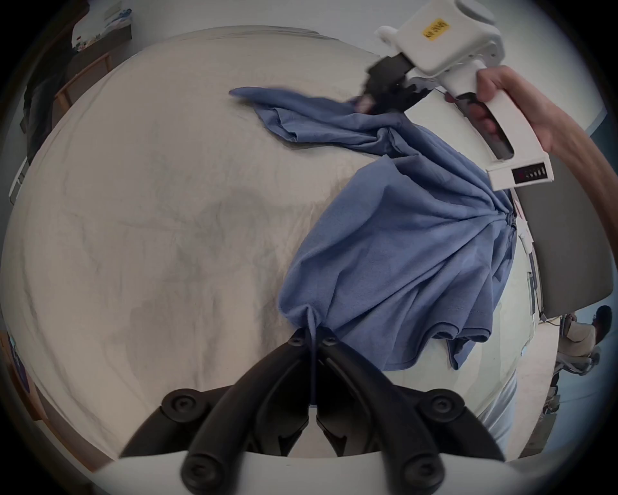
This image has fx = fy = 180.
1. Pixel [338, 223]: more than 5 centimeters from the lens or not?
yes
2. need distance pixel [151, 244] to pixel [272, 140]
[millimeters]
150 millimeters
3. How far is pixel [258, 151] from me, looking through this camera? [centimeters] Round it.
16 centimeters
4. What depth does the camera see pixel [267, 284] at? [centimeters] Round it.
12 centimeters
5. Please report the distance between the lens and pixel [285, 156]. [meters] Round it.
0.16 meters
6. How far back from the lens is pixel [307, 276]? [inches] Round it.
5 inches
